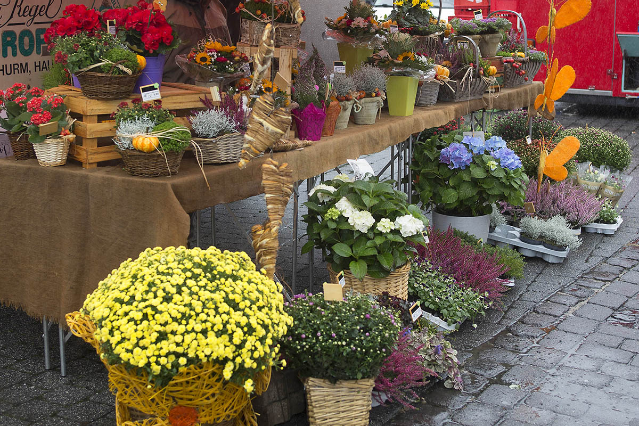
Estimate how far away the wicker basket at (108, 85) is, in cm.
340.6
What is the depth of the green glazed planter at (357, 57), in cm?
528.9
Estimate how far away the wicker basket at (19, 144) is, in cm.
363.5
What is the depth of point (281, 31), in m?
4.203
